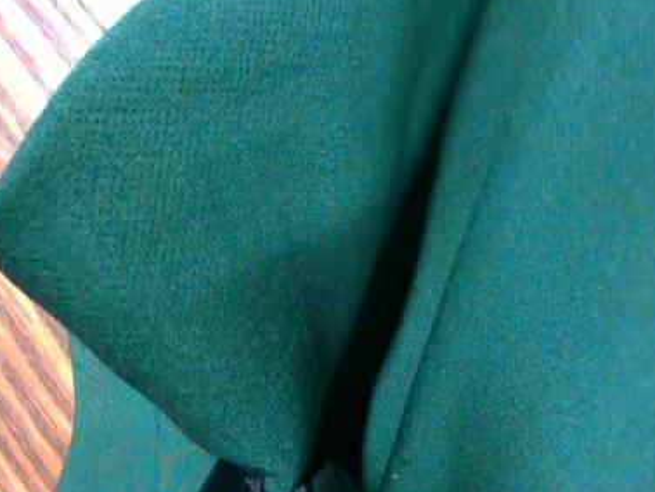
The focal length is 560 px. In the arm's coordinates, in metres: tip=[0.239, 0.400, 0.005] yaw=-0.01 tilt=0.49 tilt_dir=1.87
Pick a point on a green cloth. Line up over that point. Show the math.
Green cloth: pixel (541, 103)
Going straight down, the gripper lands at: (300, 418)
Error right in the image ~ 0.045 m
Error up in the image ~ 0.061 m
Image right, in the arm's axes = (cos(yaw), sin(yaw)) = (cos(-0.01), sin(-0.01)) = (1.000, -0.010)
Image up, in the arm's axes = (-sin(yaw), cos(yaw)) = (0.010, 1.000)
Move = error right * image right + error up * image up = 0.045 * (1.000, -0.010) + 0.061 * (0.010, 1.000) = (0.046, 0.061) m
Goal = tip + move = (0.239, 0.400) + (0.046, 0.061) = (0.285, 0.461) m
Distance to move = sqrt(0.046**2 + 0.061**2) = 0.076 m
Already lined up (within 0.02 m)? 0.076 >= 0.02, so no
